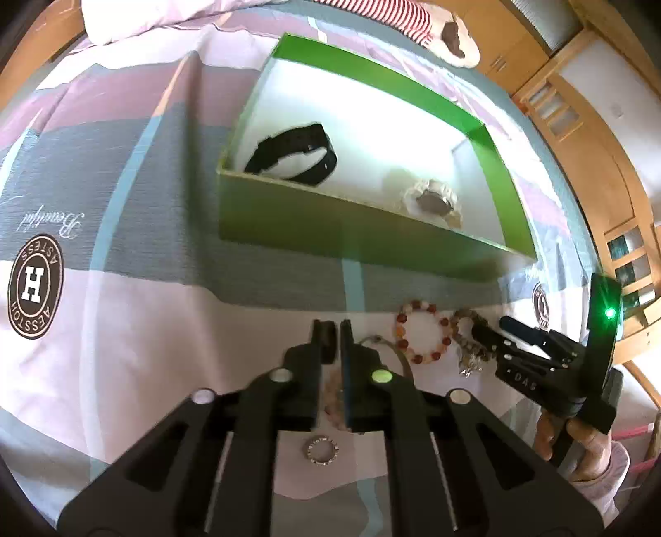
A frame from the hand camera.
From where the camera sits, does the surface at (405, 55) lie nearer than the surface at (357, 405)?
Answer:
no
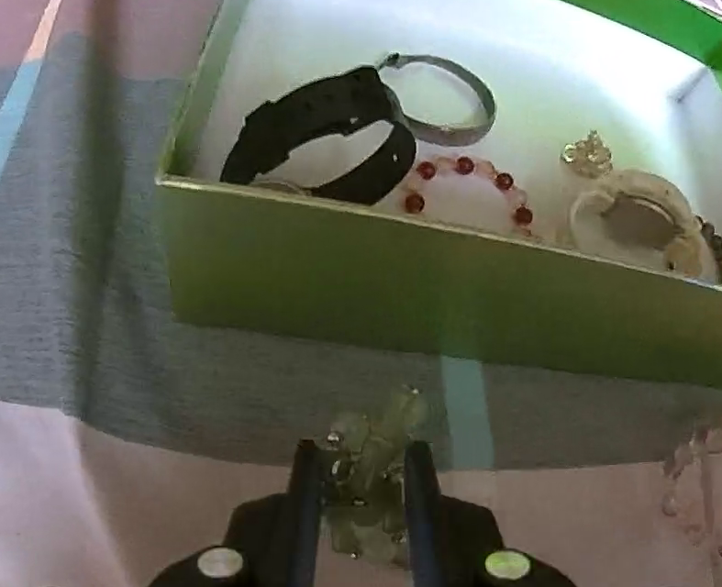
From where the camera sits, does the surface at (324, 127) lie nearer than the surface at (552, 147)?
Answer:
yes
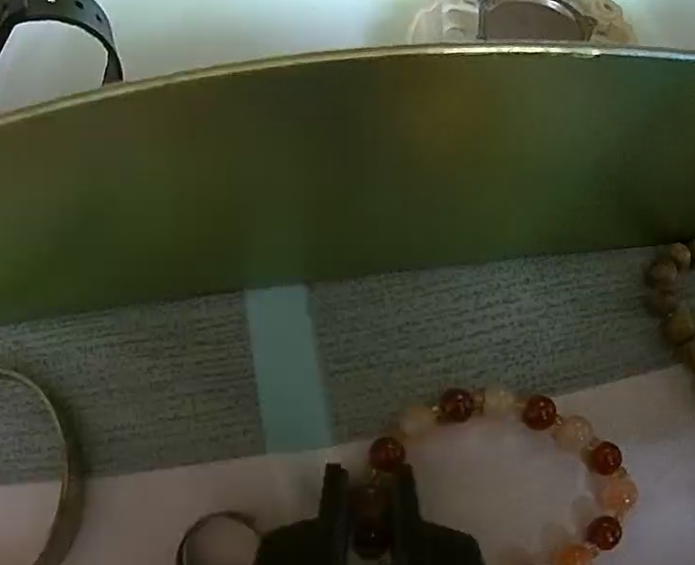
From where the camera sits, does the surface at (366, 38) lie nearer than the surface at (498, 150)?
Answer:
no
